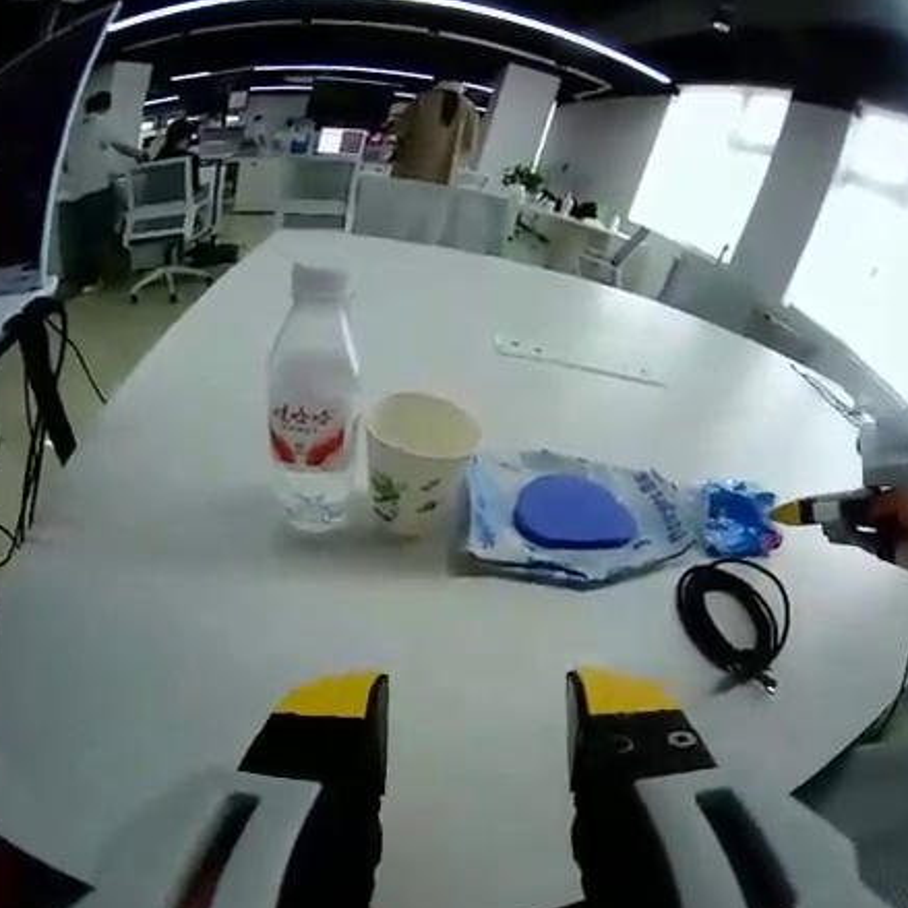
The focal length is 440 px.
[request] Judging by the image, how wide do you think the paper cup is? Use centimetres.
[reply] 5.9 cm.
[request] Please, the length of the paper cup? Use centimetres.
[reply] 9.6 cm.
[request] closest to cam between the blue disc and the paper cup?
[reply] The paper cup.
